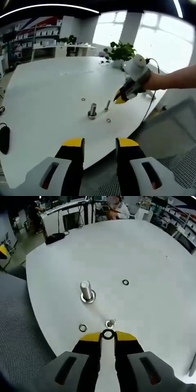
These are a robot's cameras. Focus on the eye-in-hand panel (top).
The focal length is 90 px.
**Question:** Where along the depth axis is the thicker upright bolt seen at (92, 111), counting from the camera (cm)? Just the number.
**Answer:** 33

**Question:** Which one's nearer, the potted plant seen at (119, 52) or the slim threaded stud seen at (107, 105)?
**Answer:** slim threaded stud

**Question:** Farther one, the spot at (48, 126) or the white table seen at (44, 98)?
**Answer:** white table seen at (44, 98)

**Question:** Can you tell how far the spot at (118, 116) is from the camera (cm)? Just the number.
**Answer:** 39

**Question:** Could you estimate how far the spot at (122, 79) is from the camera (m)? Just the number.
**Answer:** 0.76

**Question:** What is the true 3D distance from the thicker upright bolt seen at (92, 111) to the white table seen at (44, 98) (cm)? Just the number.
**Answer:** 26

